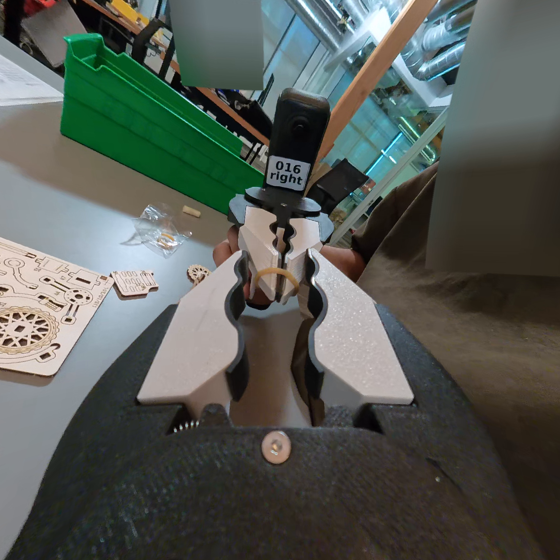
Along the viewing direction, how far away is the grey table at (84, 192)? Approx. 26.4 cm.
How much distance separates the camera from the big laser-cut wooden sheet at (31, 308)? Approx. 15.3 cm.
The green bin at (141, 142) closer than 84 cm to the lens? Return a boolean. True
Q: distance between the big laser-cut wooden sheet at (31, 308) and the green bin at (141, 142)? Approx. 28.5 cm.
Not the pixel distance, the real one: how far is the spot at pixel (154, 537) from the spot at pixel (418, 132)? Approx. 626.0 cm.
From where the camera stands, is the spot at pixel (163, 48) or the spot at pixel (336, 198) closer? The spot at pixel (336, 198).
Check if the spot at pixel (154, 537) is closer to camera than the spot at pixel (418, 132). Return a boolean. True
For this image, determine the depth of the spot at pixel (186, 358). Approx. 7.3 cm.
